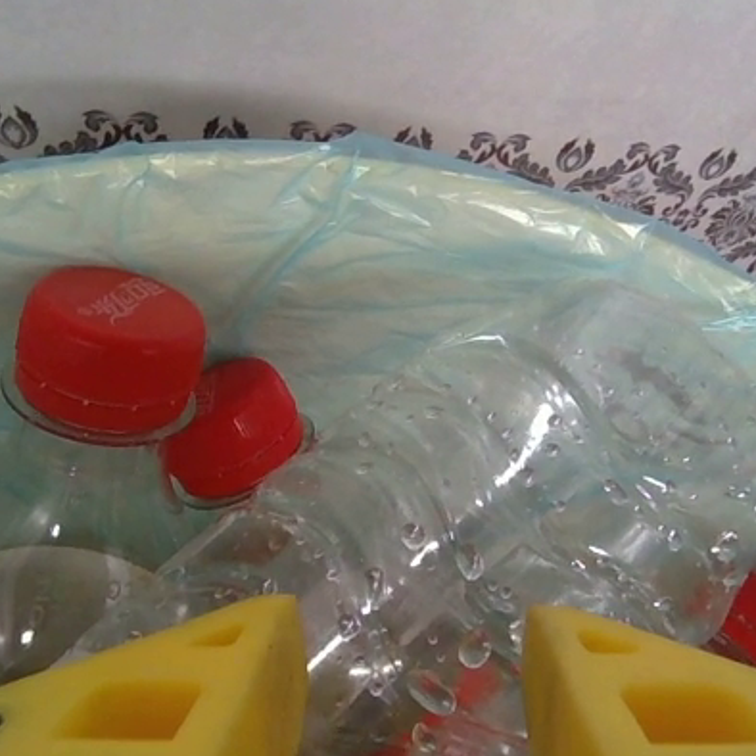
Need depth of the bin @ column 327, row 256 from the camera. About 153mm
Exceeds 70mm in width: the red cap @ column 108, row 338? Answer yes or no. No
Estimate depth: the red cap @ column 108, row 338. About 120mm
